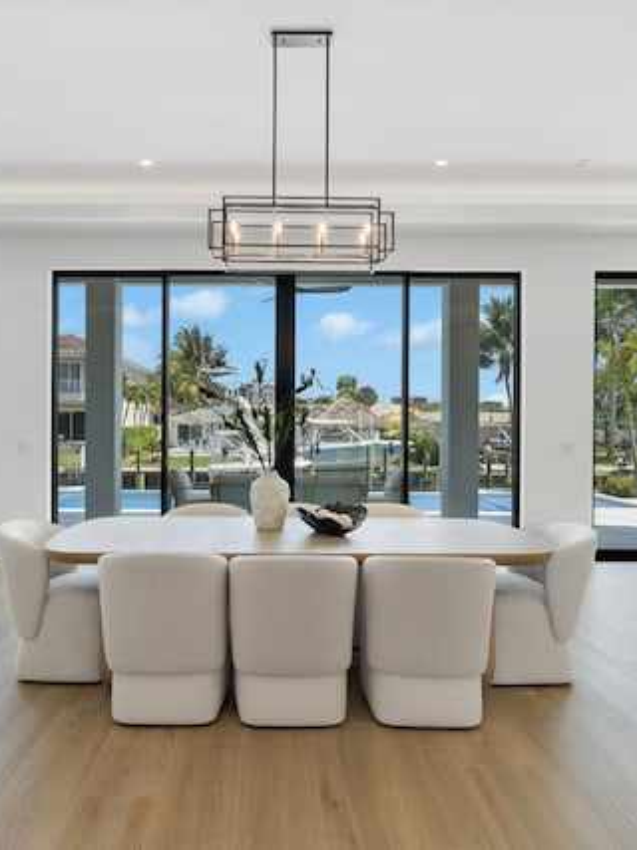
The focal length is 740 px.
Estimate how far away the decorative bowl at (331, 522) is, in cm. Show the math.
Edges: (297, 514), (367, 514)
Real size ≈ 33.6 cm
Size in pixels = 367 - 297 = 70 px
Distance from the camera = focal length · real size / size in pixels = 740 · 33.6 / 70 = 355.2 cm
